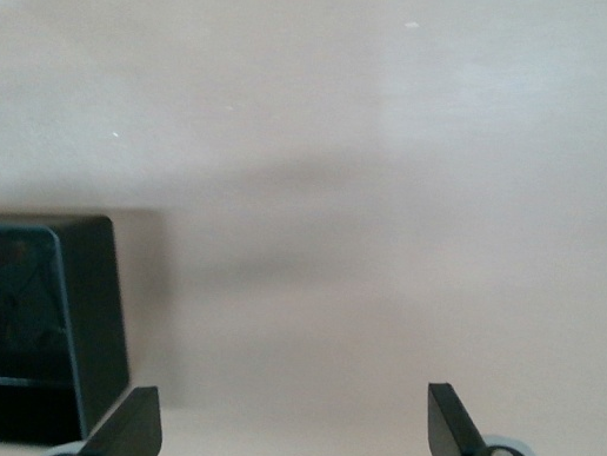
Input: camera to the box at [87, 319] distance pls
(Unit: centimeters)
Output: 47.4 cm
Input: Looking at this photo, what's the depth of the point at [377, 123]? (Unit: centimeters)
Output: 45.0 cm
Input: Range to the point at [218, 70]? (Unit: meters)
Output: 0.469 m
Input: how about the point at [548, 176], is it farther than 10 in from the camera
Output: yes
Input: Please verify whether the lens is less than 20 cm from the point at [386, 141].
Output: no
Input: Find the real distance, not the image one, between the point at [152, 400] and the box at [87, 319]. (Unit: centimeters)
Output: 37.1 cm
